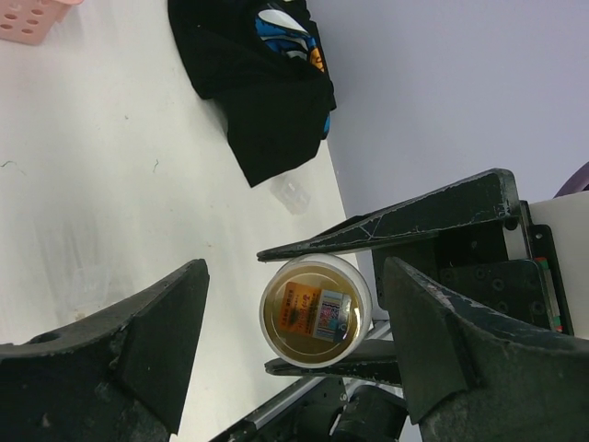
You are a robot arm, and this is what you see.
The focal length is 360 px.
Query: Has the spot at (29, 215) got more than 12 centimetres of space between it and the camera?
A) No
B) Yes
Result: B
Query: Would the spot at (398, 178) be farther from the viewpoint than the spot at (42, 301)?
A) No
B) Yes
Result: B
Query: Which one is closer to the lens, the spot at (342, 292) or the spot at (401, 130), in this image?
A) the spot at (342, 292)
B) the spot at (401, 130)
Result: A
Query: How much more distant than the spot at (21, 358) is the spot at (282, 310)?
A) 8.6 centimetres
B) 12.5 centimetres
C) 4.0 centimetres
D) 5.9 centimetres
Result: A
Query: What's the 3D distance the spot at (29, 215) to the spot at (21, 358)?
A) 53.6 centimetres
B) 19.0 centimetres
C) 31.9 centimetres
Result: C
